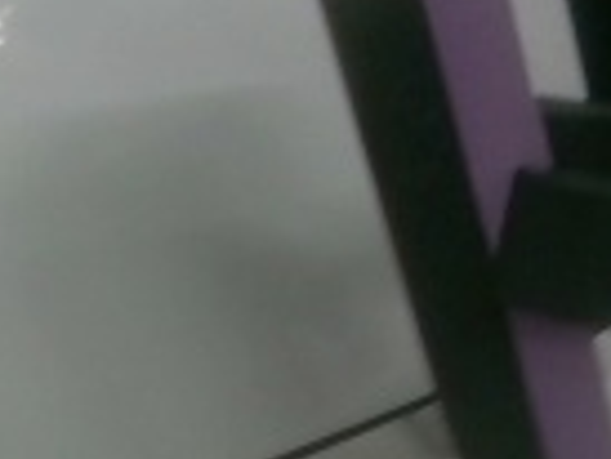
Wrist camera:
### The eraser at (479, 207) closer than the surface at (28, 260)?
yes

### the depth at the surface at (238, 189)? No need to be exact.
approximately 25 cm

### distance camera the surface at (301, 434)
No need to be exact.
approximately 26 cm

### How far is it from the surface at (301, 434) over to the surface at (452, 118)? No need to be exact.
approximately 12 cm

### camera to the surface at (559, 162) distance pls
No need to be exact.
approximately 21 cm

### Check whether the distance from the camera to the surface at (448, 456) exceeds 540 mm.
no

